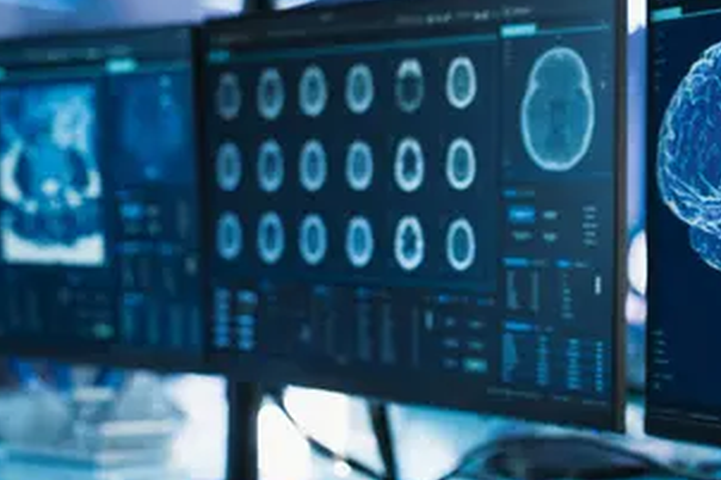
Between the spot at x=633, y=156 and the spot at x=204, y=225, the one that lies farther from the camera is the spot at x=204, y=225.
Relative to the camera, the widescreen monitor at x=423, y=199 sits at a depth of 2.12 m.
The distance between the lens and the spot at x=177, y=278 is 2.34 m.
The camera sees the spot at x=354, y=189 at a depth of 2.19 m.
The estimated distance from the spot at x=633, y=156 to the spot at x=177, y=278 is 0.63 m.
